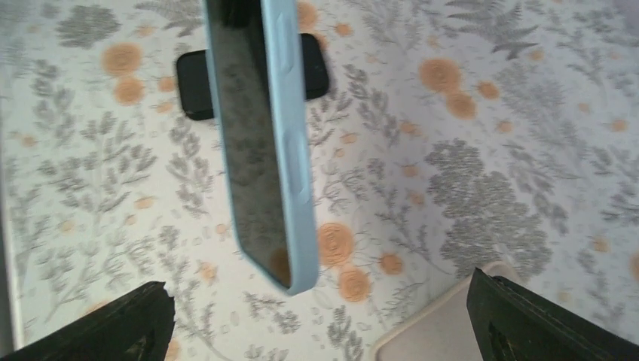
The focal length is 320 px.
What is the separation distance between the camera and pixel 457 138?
334 mm

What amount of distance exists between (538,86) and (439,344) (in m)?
0.30

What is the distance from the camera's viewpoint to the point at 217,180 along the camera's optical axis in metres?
0.31

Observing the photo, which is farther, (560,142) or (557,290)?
(560,142)

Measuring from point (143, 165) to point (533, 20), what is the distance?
470 millimetres

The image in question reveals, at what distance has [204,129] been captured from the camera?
32.1cm

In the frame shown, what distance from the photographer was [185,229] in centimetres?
29.2

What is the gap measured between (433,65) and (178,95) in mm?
273

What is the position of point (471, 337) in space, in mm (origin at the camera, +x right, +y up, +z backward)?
(131, -134, -280)

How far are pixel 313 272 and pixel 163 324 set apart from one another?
5.3 centimetres

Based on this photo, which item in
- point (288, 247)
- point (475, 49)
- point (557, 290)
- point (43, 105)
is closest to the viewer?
point (288, 247)

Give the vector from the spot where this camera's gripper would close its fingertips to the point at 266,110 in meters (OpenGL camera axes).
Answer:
(-0.021, 0.060, -0.019)

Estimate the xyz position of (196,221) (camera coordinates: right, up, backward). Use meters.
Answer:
(-0.114, -0.035, -0.294)

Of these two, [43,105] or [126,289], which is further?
[43,105]

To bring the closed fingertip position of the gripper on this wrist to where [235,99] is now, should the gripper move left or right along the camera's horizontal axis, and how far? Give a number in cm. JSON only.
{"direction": "left", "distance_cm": 3.9}

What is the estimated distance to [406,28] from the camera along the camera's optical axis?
37.2cm

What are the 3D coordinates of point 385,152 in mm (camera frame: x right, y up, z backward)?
(65, 31, -325)

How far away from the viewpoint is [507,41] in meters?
0.38

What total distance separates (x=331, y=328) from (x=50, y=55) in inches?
15.51

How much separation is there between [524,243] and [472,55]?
21.3 cm

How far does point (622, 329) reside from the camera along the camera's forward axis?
0.949 feet

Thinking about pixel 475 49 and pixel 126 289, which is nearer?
pixel 126 289

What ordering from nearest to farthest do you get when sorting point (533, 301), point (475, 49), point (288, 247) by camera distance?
point (533, 301), point (288, 247), point (475, 49)

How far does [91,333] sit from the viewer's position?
0.07m

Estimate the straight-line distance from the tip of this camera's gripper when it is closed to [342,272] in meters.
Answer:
0.20

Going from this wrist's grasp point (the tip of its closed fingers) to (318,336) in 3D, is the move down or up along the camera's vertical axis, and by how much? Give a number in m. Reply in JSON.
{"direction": "down", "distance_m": 0.096}

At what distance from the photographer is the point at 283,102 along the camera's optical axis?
0.11m
